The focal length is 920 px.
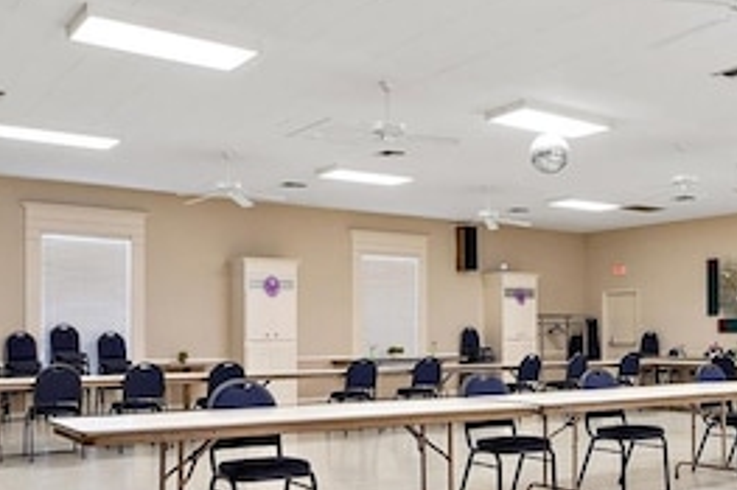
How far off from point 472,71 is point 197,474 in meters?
3.55

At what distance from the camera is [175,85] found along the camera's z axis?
7270mm

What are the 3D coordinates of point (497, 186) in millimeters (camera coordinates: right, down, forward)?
(1663, -733, 11552)

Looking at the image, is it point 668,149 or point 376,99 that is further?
point 668,149

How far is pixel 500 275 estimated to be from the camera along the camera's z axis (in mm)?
14588

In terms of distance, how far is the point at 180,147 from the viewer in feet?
31.5

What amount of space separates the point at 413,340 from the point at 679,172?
548 centimetres

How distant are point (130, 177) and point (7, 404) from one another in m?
2.94

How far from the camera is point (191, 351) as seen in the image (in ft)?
41.7

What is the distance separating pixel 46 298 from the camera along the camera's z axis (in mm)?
11858

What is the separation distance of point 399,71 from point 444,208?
7103 mm

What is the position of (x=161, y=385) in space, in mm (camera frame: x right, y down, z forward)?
(-1784, 1260, 8441)

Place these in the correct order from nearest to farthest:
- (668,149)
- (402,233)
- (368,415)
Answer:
(368,415)
(668,149)
(402,233)

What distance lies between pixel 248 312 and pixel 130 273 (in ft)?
5.03

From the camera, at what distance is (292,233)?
44.3 ft

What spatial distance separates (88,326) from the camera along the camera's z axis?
39.6 feet

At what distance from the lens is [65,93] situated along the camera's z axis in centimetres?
764

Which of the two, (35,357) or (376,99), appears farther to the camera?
(35,357)

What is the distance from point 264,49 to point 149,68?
40.4 inches

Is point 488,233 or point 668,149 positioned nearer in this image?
point 668,149

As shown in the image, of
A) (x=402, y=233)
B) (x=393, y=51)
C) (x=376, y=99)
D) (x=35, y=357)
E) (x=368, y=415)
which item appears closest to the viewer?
(x=368, y=415)

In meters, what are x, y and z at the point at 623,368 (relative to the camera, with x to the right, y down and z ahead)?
(2.98, 1.44, 10.31)

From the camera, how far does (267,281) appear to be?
12.7 metres
